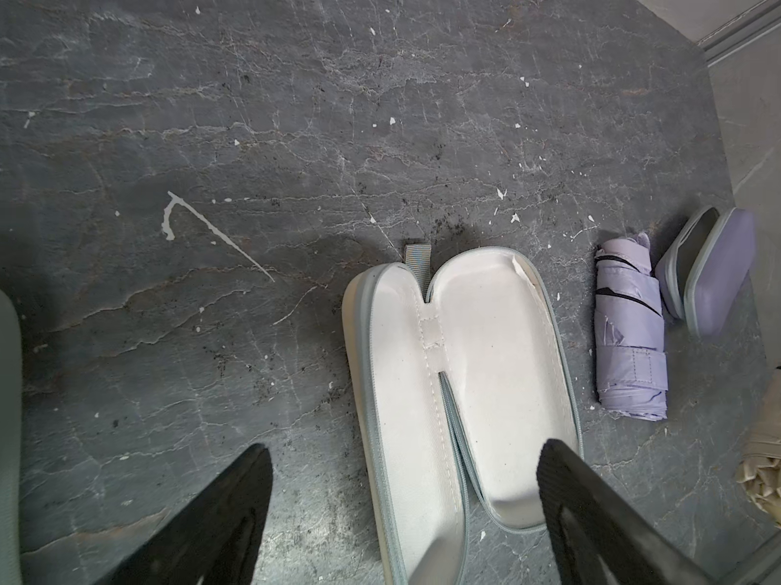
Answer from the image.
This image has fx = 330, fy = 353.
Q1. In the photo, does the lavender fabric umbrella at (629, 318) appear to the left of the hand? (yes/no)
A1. No.

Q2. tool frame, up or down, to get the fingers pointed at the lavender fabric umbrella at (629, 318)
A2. Down.

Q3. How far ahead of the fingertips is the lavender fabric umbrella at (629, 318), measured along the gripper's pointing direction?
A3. 19 cm.

